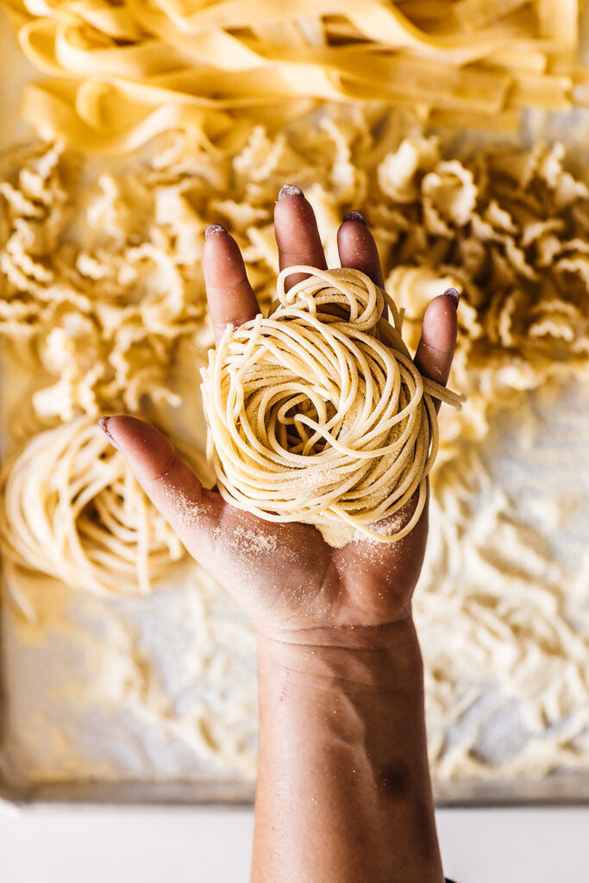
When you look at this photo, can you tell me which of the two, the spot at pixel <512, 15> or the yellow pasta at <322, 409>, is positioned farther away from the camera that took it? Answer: The spot at pixel <512, 15> is deeper.
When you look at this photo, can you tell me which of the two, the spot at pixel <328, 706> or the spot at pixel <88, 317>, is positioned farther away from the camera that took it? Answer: The spot at pixel <88, 317> is deeper.
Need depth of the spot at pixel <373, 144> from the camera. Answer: 22.2 inches from the camera.
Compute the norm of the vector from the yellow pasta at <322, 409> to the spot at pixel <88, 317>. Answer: approx 7.7 inches
